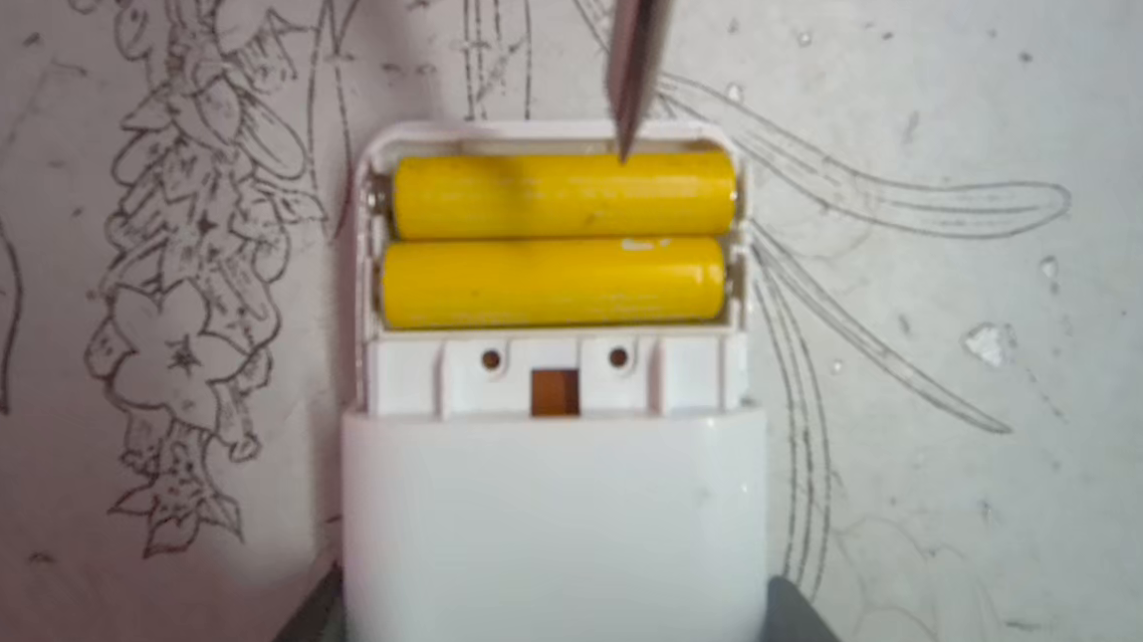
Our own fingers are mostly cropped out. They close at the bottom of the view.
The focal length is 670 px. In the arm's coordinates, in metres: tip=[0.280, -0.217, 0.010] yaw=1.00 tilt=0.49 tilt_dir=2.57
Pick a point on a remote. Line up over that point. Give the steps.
Remote: at (556, 497)
Going straight down, the gripper lands at: (550, 621)
Gap right in the image ~ 0.000 m
Gap up in the image ~ 0.022 m
Image right, in the arm's axes = (cos(yaw), sin(yaw)) = (cos(1.00), sin(1.00)) = (0.540, 0.841)
Image up, in the arm's axes = (-sin(yaw), cos(yaw)) = (-0.841, 0.540)
Move = gap right * image right + gap up * image up = 0.000 * (0.540, 0.841) + 0.022 * (-0.841, 0.540) = (-0.019, 0.012) m
Target = tip + move = (0.280, -0.217) + (-0.019, 0.012) = (0.261, -0.205) m
Length of the move = sqrt((-0.019)**2 + 0.012**2) = 0.022 m
Lined up to begin with (within 0.02 m)? 0.022 >= 0.02, so no
